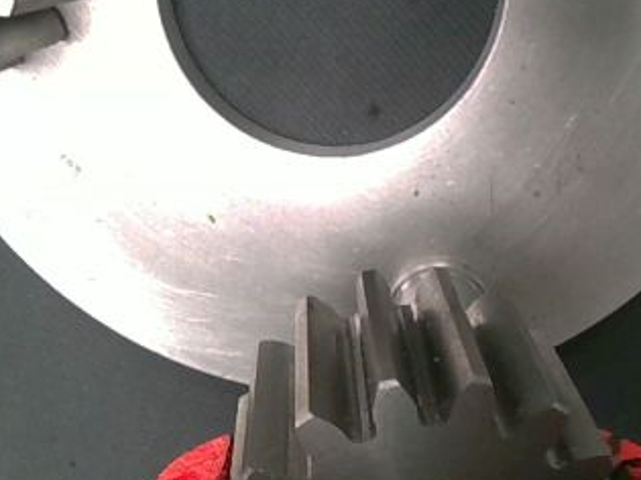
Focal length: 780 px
What distance separates the point at x=94, y=470 from the camera? Roughly is fine. Spell it out.
=> Sixteen centimetres.
Using depth, how far is the point at x=94, y=470 from the point at x=216, y=226? Roughly is fine. Spell it out.
=> Six centimetres.
I want to know how far the point at x=15, y=84 is from the camera. Roughly is fine. Spell it out.
=> Twelve centimetres.
I want to know how far the point at x=371, y=62 is from the camera. Roughly is fine. Spell it out.
=> Twelve centimetres.
camera to the point at x=255, y=458 distance pls
Roughly is fine. Spell it out.
=> Eight centimetres.
What's the 3D distance the point at x=371, y=62 to the point at x=1, y=19? Roughly is fine. Spell it out.
=> Five centimetres.
Which is further off, the point at x=1, y=19 or the point at x=216, y=226?
=> The point at x=216, y=226.
